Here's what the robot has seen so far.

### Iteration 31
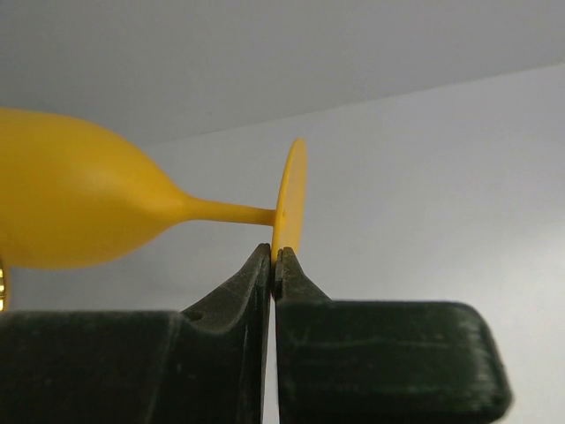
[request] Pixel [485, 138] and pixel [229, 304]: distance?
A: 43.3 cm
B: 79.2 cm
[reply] A
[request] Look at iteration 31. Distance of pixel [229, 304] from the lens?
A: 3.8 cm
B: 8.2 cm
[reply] B

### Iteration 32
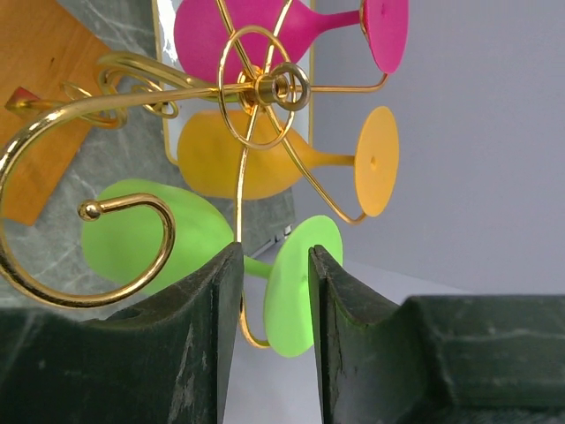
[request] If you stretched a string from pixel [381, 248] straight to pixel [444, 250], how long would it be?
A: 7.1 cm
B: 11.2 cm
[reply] B
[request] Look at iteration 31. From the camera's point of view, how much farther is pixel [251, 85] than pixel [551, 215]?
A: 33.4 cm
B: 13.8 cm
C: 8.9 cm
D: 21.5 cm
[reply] C
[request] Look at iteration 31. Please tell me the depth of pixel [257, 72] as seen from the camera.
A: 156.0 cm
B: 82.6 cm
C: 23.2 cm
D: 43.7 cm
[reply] D
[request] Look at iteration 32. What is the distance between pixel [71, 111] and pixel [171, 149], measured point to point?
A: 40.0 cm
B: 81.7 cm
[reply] A
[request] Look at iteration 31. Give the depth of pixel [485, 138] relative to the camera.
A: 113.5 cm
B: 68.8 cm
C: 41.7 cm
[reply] C
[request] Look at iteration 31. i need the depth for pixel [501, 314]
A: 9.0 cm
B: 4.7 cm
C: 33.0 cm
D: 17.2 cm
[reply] C
